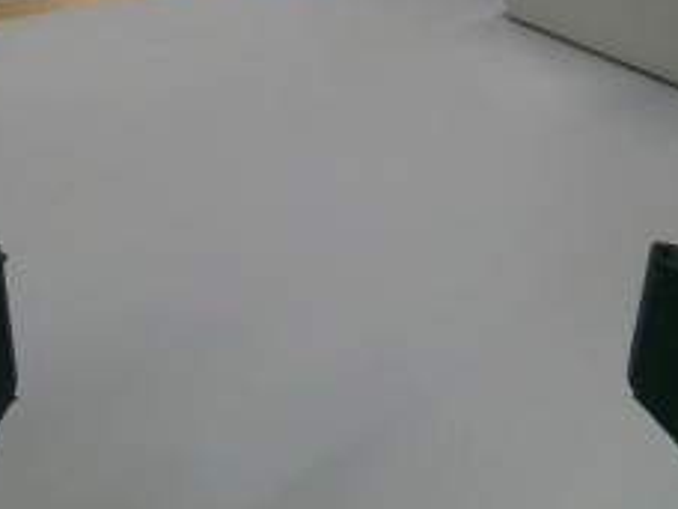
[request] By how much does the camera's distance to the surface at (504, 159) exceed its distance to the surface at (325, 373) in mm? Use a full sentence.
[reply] Depth-wise, the surface at (504, 159) exceeds the surface at (325, 373) by 115 mm.
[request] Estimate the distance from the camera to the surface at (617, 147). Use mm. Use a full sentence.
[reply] The distance from the camera to the surface at (617, 147) is 337 mm.
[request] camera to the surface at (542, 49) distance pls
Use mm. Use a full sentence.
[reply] The distance between the camera and the surface at (542, 49) comes out to 427 mm.
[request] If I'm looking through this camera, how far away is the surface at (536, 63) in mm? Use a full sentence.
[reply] As far as I can tell, the surface at (536, 63) is 406 mm from the camera.
